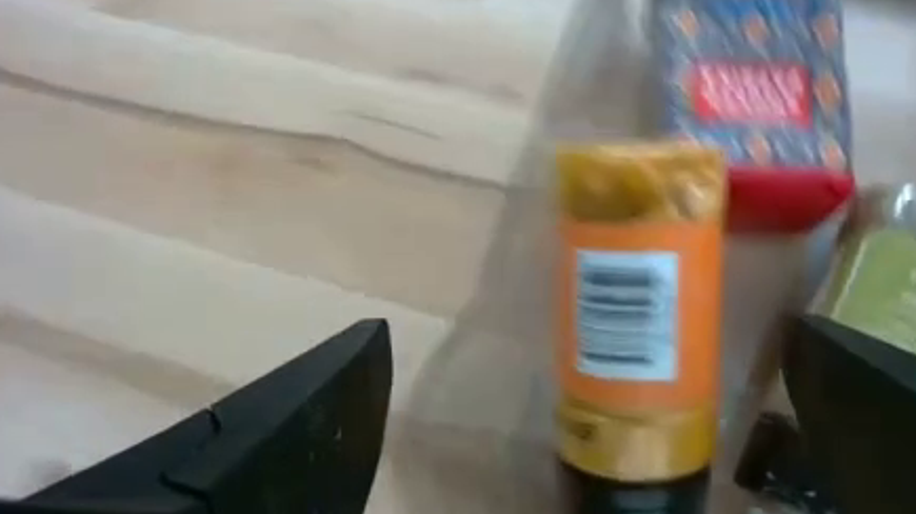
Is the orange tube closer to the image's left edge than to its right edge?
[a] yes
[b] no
b
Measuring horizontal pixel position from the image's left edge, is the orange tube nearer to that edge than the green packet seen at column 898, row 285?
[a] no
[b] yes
b
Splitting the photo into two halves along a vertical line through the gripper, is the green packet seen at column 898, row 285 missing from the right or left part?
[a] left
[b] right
a
